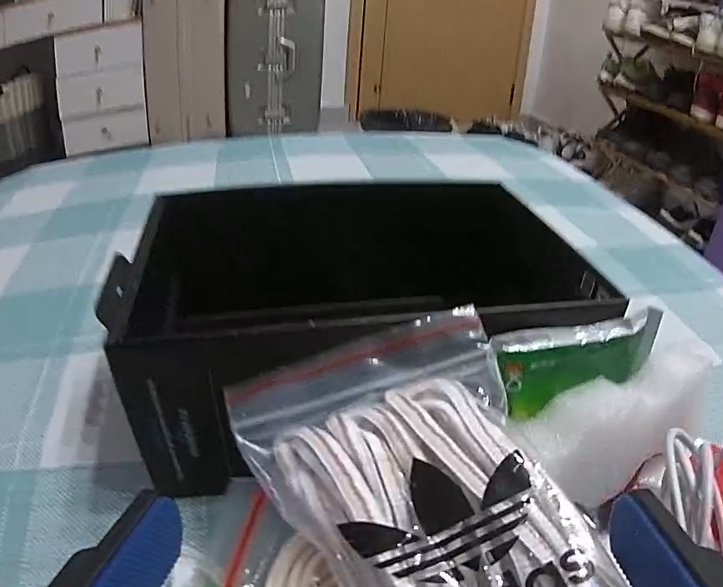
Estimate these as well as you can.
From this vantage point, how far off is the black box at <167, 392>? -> Around 5.7 inches.
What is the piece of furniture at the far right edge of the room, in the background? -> a shoe rack
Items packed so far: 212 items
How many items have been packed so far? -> So far, 212 items have been packed.
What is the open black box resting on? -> a table with a checked cloth
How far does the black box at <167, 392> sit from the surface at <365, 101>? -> Around 94.8 inches.
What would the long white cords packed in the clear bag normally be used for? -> They look like shoelaces, which are used to fasten shoes.
